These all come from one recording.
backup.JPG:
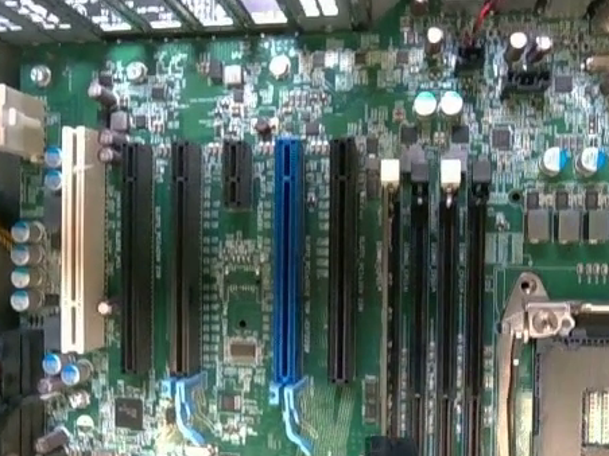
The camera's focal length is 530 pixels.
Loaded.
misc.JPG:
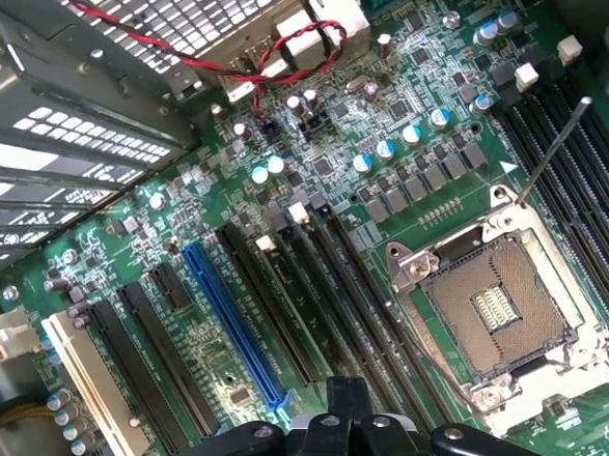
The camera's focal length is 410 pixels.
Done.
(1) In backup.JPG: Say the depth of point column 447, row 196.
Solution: 18.3 centimetres.
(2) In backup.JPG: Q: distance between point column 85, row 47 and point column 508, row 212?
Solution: 18.0 centimetres.
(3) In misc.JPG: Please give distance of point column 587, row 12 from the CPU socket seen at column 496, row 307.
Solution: 13.6 centimetres.
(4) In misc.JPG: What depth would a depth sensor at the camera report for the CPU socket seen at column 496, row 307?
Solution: 19.4 centimetres.
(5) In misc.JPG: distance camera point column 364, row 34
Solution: 17.6 centimetres.
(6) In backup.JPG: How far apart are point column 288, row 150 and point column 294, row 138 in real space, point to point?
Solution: 0.6 centimetres.
